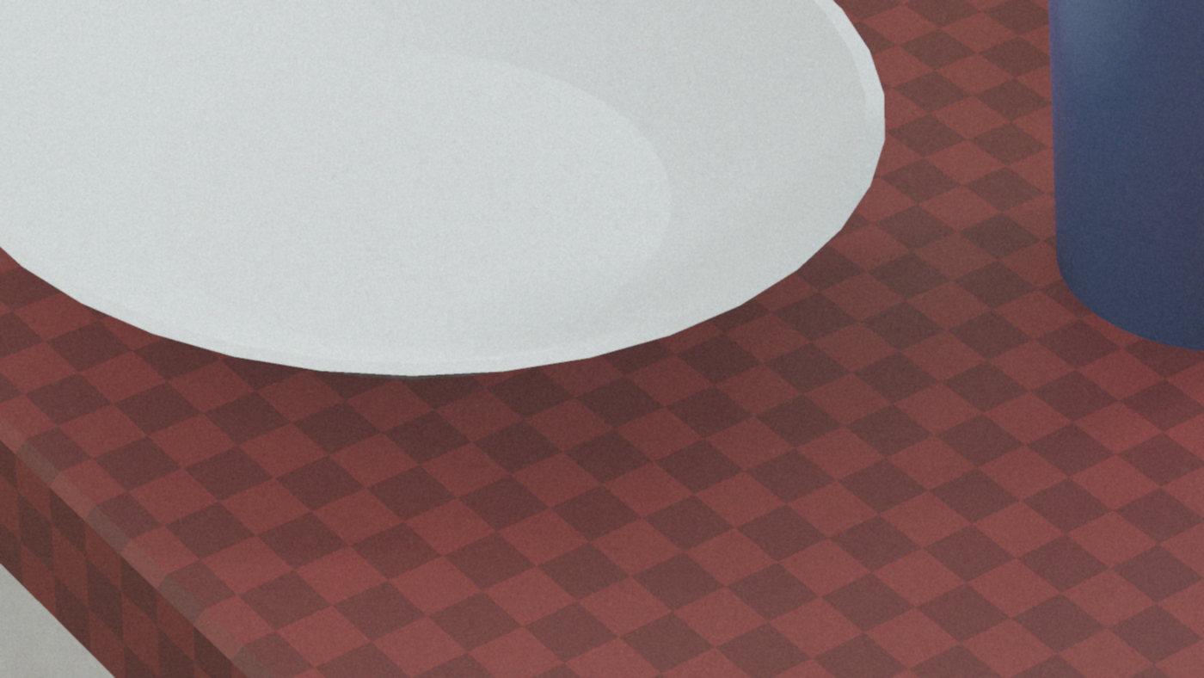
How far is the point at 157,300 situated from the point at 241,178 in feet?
0.158

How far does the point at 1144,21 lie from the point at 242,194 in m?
0.153

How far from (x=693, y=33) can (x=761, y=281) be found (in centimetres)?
8.8

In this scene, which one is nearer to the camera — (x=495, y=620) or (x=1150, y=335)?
(x=495, y=620)

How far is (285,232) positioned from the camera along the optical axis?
0.683 metres

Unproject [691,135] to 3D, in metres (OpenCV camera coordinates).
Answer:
(0.015, -0.034, 0.705)

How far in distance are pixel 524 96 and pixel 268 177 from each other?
0.049 metres

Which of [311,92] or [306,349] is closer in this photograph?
[306,349]

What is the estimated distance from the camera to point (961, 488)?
64.2 cm

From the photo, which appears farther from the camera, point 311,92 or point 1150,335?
point 311,92

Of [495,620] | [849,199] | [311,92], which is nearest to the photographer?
[495,620]

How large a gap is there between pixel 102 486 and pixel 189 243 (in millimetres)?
59

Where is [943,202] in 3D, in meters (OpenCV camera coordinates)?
(0.057, -0.023, 0.704)

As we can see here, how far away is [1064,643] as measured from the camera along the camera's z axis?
24.14 inches

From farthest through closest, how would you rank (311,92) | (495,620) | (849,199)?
(311,92) > (849,199) > (495,620)

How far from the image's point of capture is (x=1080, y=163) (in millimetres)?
664

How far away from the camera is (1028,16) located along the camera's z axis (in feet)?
2.469

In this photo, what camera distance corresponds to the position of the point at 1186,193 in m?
0.652

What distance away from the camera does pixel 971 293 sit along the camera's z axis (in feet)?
2.241

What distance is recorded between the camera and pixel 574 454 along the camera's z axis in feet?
2.117

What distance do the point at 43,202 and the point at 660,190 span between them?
102 millimetres

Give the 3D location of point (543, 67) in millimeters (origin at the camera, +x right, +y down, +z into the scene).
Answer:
(-10, -46, 725)

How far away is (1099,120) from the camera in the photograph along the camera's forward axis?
65.4 cm
